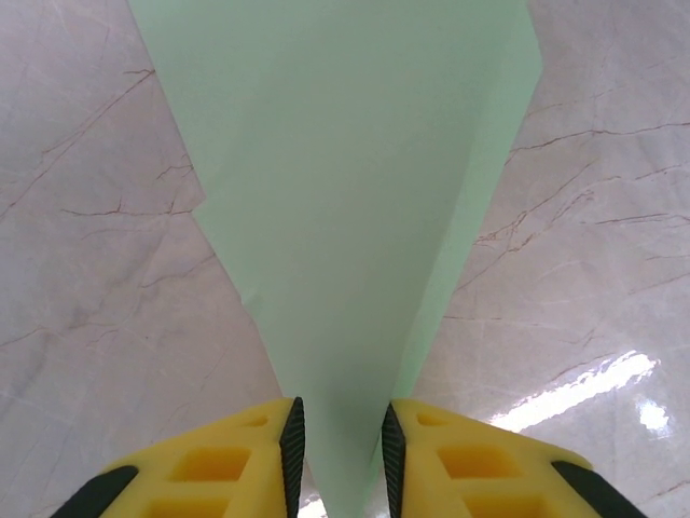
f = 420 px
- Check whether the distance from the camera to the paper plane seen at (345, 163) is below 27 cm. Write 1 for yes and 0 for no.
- 1
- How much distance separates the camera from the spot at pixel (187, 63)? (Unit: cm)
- The spot at pixel (187, 63) sits about 11.7 cm away.
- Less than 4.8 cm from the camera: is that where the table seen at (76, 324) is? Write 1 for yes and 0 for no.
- 0
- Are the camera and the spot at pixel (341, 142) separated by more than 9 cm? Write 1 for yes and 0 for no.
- 1
